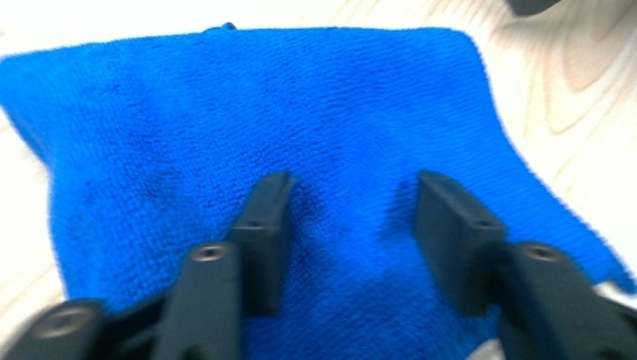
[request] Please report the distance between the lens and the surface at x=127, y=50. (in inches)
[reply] About 4.7 inches.
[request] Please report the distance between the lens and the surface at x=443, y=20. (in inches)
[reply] About 6.8 inches.
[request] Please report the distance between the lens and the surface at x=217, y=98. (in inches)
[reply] About 4.3 inches.
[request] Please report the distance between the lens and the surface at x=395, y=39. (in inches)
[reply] About 4.9 inches.
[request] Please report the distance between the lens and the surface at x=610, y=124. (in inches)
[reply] About 5.2 inches.
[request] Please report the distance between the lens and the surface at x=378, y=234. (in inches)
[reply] About 3.8 inches.
